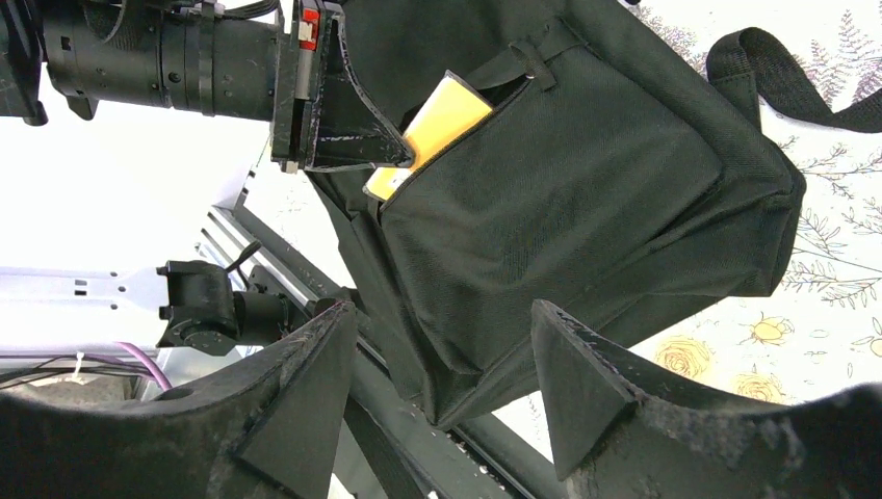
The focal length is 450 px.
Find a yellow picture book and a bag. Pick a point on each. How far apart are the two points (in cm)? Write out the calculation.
Yellow picture book: pixel (455, 108), depth ≈ 31.4 cm
Bag: pixel (604, 205), depth ≈ 26.7 cm
Gap across the image ≈ 11.4 cm
Depth gap = 31.4 - 26.7 = 4.7 cm
Straight-line distance = √(gap across the image² + depth gap²) = √(11.4² + 4.7²) = 12.3 cm
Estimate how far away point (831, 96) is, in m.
0.266
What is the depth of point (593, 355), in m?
0.094
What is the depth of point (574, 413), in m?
0.098
